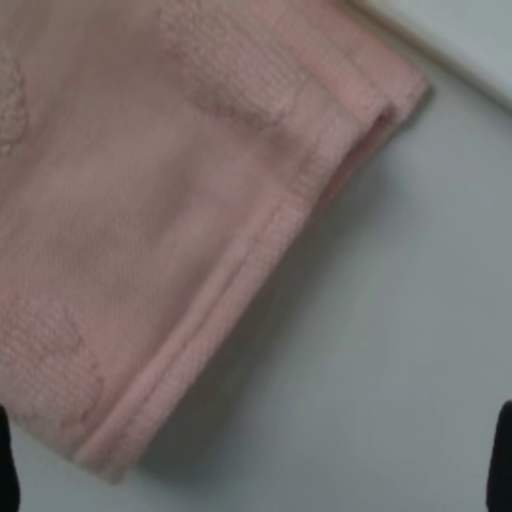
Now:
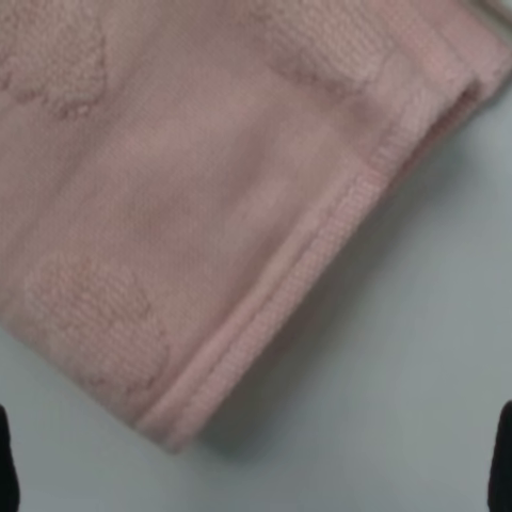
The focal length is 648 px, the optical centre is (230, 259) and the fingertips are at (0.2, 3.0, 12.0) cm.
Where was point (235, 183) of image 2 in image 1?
[161, 215]
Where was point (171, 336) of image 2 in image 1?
[103, 368]
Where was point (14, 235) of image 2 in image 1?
out of view
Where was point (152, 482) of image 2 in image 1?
out of view
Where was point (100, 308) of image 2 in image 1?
[31, 344]
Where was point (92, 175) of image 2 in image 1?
[17, 212]
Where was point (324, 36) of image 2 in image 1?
[239, 72]
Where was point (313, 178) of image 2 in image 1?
[238, 207]
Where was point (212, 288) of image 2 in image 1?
[144, 319]
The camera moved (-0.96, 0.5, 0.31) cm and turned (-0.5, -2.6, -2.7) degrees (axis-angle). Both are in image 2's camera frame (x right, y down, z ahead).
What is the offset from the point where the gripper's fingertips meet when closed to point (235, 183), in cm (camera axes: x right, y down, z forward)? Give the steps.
Same point in image 1: (161, 215)
Lens distortion: small
With the camera's turn undone = (161, 215) rotated by (0.5, 2.6, 2.7) degrees = (193, 207)
Disparity in x = 193 - 235 = -42 px
Pixels from centre = 193 - 230 = -37 px
Depth = (focal length × move right - pixels from centre × move ahead) / disparity = (648 × (-0.96) - (-37) × 0.31) / (-42) = (-622.08 - (-11.47)) / (-42) = -610.61 / (-42) = 14.5 cm
Right of the camera = (x - centre x) × depth / focal length = (235 - 230) × 14.5 / 648 = 0.1 cm
Down from the camera = (y - centre y) × depth / focal length = (183 - 259) × 14.5 / 648 = -1.7 cm
Offset = (right, down, depth) - fingertips = (0.1, -1.7, 14.5) - (0.2, 3.0, 12.0) = (-0.1, -4.7, 2.5) cm
If I closed now, would that point be between the fingertips? no
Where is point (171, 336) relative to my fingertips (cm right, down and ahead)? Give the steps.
Same point in image 1: (103, 368)
Lens distortion: small
With the camera's turn undone = (103, 368) rotated by (0.5, 2.6, 2.7) degrees = (129, 356)
Disparity in x = 129 - 171 = -42 px
Pixels from centre = 129 - 230 = -101 px
Depth = (focal length × move right - pixels from centre × move ahead) / disparity = (648 × (-0.96) - (-101) × 0.31) / (-42) = (-622.08 - (-31.31)) / (-42) = -590.77 / (-42) = 14.1 cm
Right of the camera = (x - centre x) × depth / focal length = (171 - 230) × 14.1 / 648 = -1.3 cm
Down from the camera = (y - centre y) × depth / focal length = (336 - 259) × 14.1 / 648 = 1.7 cm
Offset = (right, down, depth) - fingertips = (-1.3, 1.7, 14.1) - (0.2, 3.0, 12.0) = (-1.5, -1.3, 2.1) cm
If I closed now, would that point be between the fingertips? no
